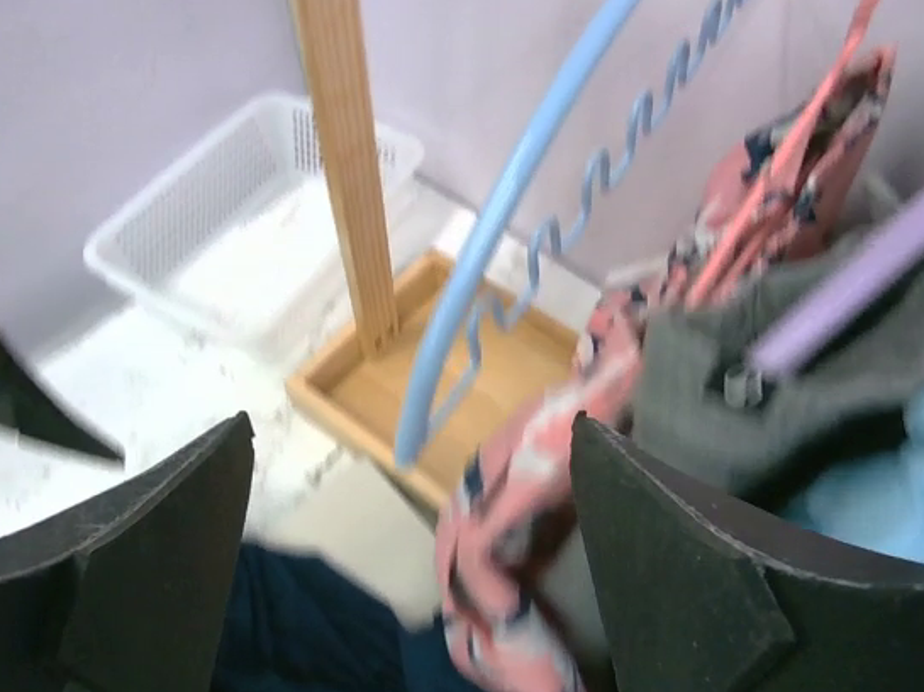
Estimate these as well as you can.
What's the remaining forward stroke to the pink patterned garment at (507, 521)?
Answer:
2.4 centimeters
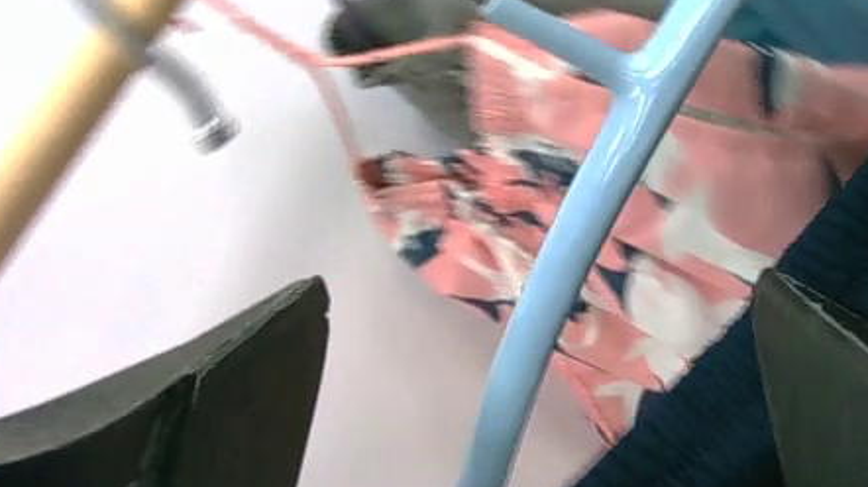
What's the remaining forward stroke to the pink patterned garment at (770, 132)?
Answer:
11.1 centimeters
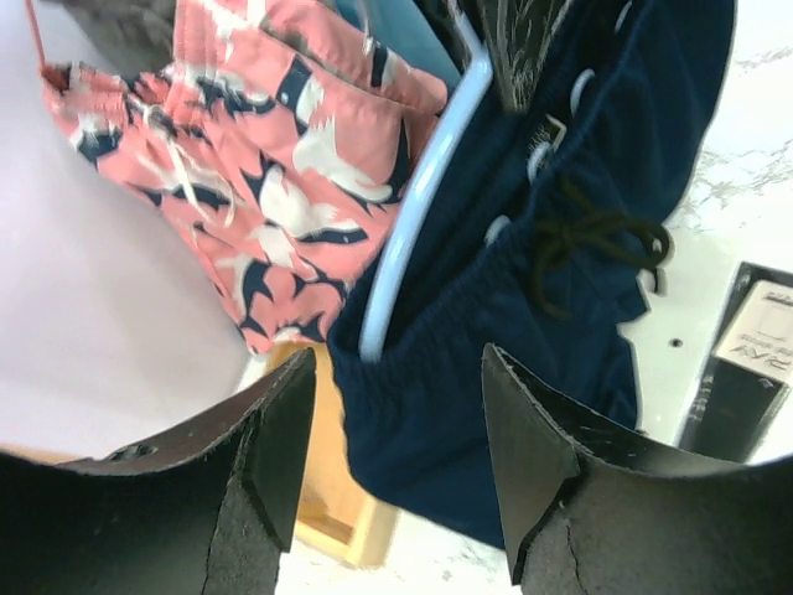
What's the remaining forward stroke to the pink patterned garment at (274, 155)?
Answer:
22.8 centimeters
